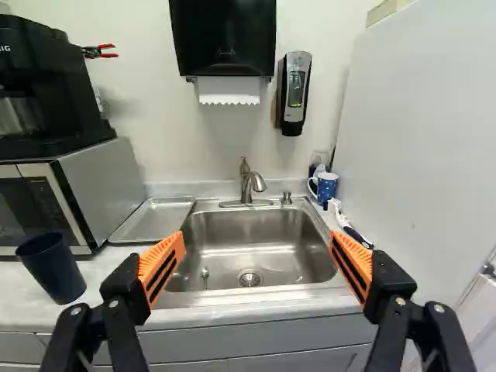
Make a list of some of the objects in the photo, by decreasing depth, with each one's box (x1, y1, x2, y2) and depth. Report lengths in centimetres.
1. stainless steel sink: [156, 198, 343, 308]; 87.0 cm
2. blue mug: [307, 172, 339, 206]; 80.5 cm
3. metal tray: [108, 197, 195, 243]; 78.2 cm
4. silver faucet: [219, 157, 274, 208]; 75.7 cm
5. soap dispenser: [276, 51, 312, 136]; 67.4 cm
6. red clamp: [81, 43, 119, 59]; 58.8 cm
7. silver microwave: [0, 138, 146, 256]; 53.6 cm
8. black paper towel dispenser: [169, 0, 276, 81]; 51.6 cm
9. dark blue cup: [16, 232, 86, 305]; 39.4 cm

